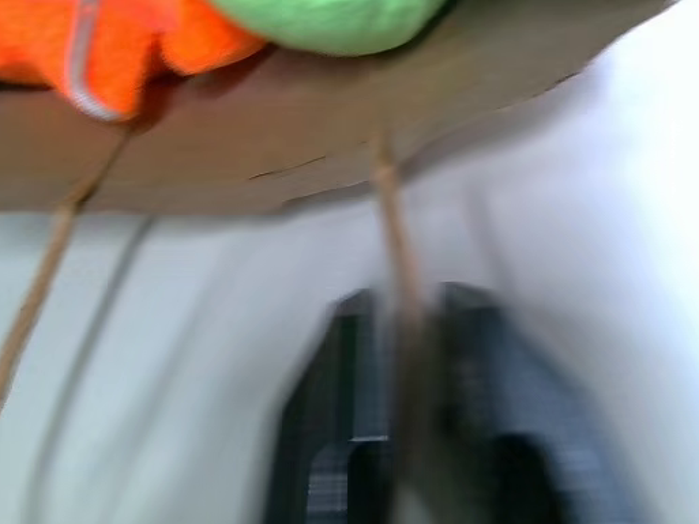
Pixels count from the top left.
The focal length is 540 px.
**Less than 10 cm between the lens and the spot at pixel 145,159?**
Nope

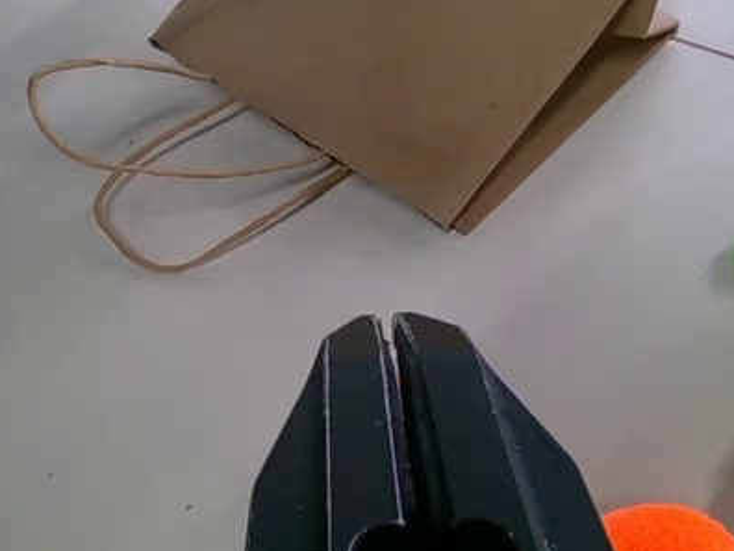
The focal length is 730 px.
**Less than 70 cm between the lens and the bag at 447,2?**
Yep

